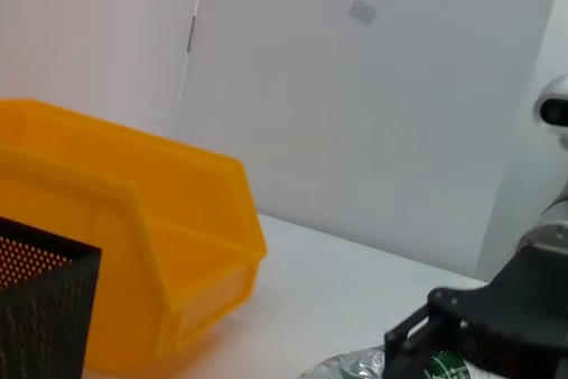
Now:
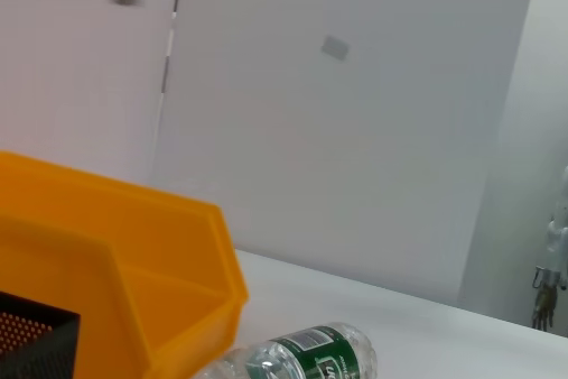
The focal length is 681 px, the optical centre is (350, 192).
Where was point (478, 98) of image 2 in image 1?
[506, 67]
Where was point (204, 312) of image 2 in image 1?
[222, 265]
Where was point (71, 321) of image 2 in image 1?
[91, 254]
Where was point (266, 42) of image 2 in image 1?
[292, 3]
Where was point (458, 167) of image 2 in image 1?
[482, 138]
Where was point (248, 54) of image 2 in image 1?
[274, 15]
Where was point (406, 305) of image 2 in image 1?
[422, 273]
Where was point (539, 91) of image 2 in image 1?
[566, 71]
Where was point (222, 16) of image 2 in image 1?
out of view
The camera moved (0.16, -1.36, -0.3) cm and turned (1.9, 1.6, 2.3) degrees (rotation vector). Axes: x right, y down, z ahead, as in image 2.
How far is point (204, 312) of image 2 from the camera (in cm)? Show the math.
Same point in image 1: (222, 265)
Lens distortion: small
With the camera's turn undone = (222, 265) rotated by (-1.9, -1.6, -2.3) degrees = (205, 294)
Parallax in y = 294 - 312 = -18 px
Pixels from centre = 294 - 192 = 102 px
Depth = (focal length × move down - pixels from centre × move ahead) / parallax = (681 × (-1.36) - 102 × (-0.3)) / (-18) = (-926.16 - (-30.6)) / (-18) = -895.56 / (-18) = 49.8 cm
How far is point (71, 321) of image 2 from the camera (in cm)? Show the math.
Same point in image 1: (91, 254)
Lens distortion: small
With the camera's turn undone = (91, 254) rotated by (-1.9, -1.6, -2.3) degrees = (71, 289)
Parallax in y = 289 - 321 = -32 px
Pixels from centre = 289 - 192 = 97 px
Depth = (focal length × move down - pixels from centre × move ahead) / parallax = (681 × (-1.36) - 97 × (-0.3)) / (-32) = (-926.16 - (-29.1)) / (-32) = -897.06 / (-32) = 28.0 cm
